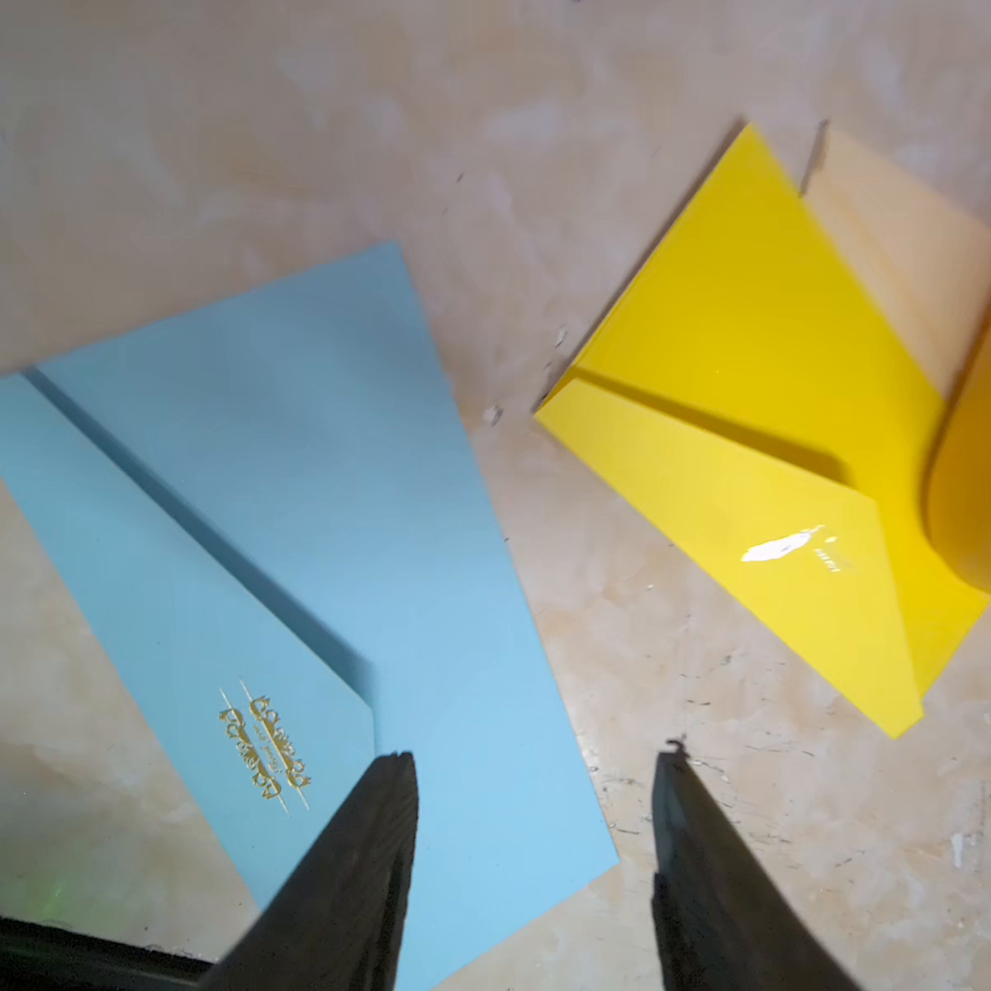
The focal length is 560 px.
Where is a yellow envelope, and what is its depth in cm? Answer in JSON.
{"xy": [742, 400], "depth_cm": 19.2}
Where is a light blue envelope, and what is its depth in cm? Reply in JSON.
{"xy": [275, 404], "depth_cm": 15.1}
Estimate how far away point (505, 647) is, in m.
0.183
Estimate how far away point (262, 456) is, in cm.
15.2
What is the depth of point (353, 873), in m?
0.069
